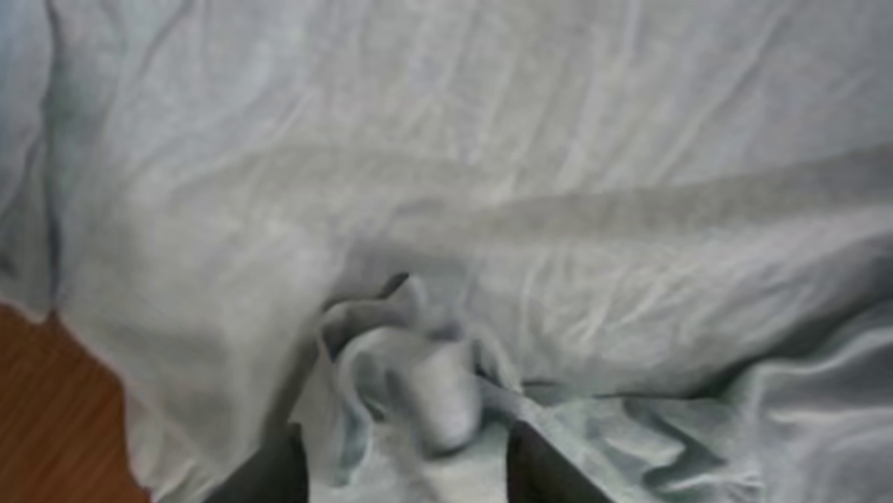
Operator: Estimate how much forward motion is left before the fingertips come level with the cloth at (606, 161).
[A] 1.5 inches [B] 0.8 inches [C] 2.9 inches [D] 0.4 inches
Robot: [C]
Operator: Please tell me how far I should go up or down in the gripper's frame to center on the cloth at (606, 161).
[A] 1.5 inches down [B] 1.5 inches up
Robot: [B]
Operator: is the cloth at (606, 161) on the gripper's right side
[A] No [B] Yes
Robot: [B]
